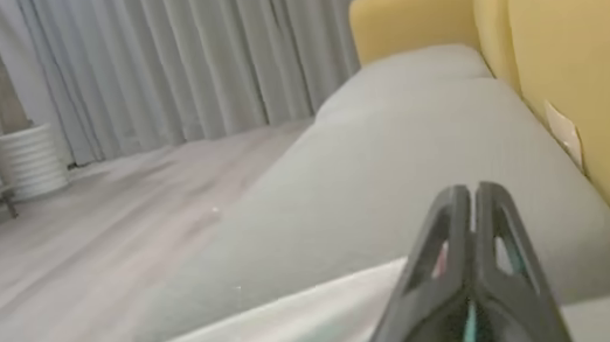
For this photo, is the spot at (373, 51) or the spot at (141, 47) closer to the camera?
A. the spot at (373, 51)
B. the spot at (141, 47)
A

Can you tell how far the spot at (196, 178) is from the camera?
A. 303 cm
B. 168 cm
A

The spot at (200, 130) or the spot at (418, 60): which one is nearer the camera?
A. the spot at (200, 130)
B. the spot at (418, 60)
B

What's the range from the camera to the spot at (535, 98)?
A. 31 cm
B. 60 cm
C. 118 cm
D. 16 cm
C

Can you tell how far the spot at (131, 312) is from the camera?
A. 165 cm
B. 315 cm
A

